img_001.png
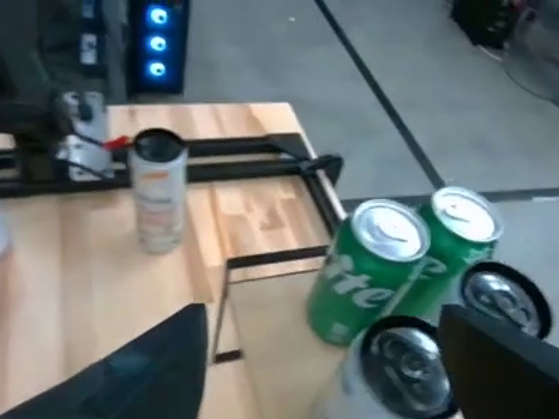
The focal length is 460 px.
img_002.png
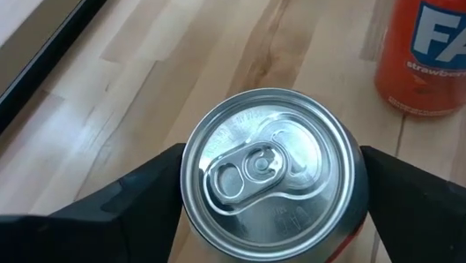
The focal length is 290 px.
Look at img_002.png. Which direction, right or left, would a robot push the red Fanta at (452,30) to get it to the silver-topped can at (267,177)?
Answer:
Left.
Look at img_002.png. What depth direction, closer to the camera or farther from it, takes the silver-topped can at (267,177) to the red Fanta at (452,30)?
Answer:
Farther.
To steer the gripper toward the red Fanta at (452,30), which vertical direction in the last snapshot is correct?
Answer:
Up.
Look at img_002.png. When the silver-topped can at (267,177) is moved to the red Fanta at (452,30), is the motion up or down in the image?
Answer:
Up.
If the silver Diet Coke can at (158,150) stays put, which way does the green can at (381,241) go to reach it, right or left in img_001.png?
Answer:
Left.
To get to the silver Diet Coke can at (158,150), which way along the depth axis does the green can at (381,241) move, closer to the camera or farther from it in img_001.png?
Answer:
Farther.
